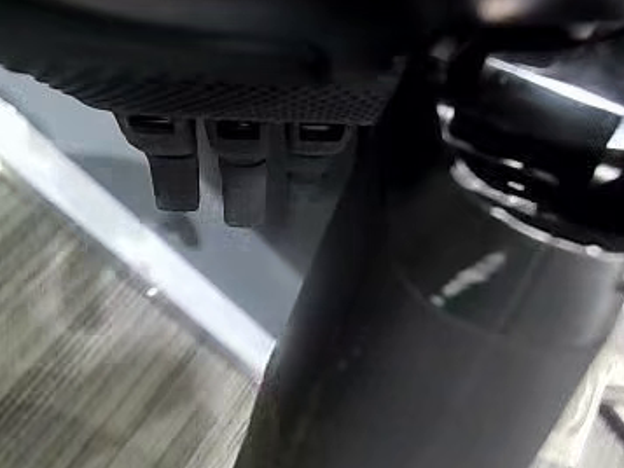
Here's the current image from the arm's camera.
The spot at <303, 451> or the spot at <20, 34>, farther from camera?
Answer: the spot at <303, 451>
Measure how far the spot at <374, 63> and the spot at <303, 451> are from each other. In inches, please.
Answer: 2.1 in
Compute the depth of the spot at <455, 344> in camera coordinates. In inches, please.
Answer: 2.4 in
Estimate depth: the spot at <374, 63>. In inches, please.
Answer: 2.4 in
